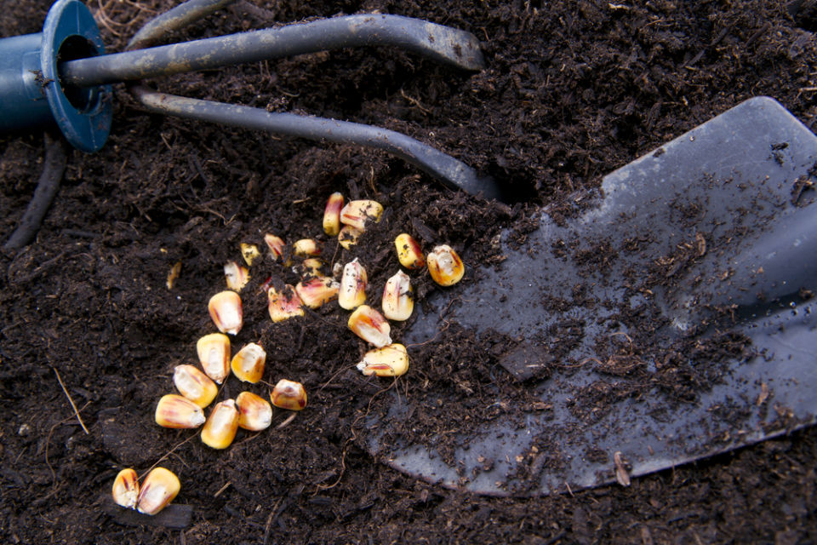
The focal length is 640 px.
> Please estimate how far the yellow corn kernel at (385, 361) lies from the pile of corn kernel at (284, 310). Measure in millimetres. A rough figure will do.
29 mm
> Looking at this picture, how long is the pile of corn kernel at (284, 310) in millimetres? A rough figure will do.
90 mm
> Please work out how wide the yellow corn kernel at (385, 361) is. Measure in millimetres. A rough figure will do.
7 mm
